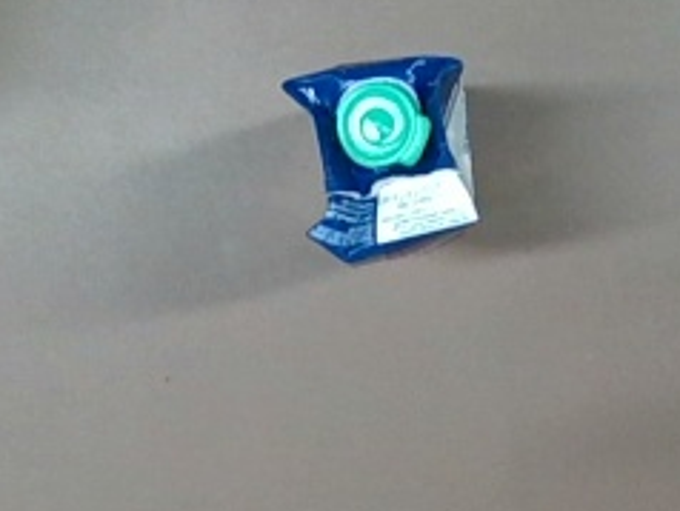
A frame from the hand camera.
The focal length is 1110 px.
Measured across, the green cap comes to 34 mm.
